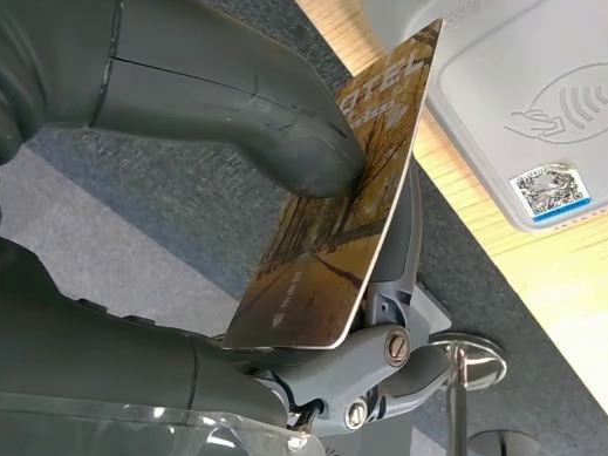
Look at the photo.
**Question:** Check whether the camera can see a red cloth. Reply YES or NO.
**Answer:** NO

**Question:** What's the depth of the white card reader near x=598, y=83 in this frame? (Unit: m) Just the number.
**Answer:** 0.15

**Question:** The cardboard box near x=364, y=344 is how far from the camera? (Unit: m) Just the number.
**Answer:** no cardboard box visible

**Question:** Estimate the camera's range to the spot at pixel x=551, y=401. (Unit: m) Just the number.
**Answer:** 1.78

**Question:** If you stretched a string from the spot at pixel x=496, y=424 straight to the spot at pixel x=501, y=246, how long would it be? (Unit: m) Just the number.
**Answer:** 2.02

